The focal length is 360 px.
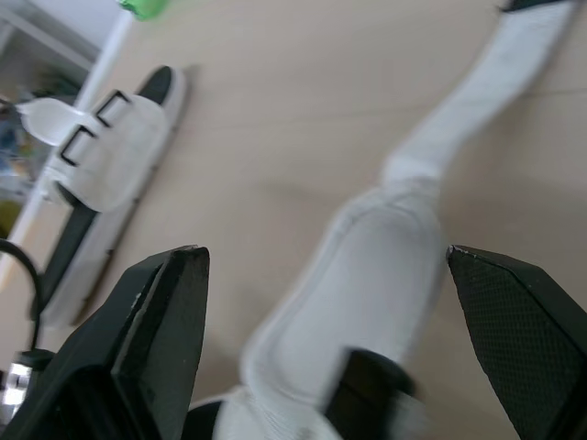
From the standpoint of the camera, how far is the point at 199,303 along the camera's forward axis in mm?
90

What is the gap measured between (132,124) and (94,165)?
52mm

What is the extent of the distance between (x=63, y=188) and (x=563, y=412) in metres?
0.36

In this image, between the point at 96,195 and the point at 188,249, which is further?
the point at 96,195

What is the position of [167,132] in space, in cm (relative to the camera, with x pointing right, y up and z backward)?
(-12.5, 8.8, -35.3)

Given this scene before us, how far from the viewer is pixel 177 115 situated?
0.36 m

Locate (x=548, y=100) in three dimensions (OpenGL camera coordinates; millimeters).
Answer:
(97, 46, -135)

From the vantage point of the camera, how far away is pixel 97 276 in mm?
328

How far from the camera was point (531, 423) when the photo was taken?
67mm

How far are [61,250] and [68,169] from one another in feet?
0.30

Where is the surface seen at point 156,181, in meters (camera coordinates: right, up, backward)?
(-0.133, 0.038, -0.345)

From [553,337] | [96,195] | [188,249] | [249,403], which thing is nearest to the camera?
[553,337]

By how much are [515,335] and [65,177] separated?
1.107ft

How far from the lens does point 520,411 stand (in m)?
0.07

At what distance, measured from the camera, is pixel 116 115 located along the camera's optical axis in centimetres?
32.6

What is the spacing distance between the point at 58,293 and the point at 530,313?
0.35m

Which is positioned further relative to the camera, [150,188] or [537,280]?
[150,188]

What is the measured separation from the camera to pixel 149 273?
0.235 ft

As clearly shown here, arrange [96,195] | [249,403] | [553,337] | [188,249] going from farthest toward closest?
[96,195] → [249,403] → [188,249] → [553,337]

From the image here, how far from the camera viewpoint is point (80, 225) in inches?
13.37

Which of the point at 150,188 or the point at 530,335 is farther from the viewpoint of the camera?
the point at 150,188

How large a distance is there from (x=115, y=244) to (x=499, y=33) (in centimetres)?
33.0

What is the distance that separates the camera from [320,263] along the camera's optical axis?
142mm
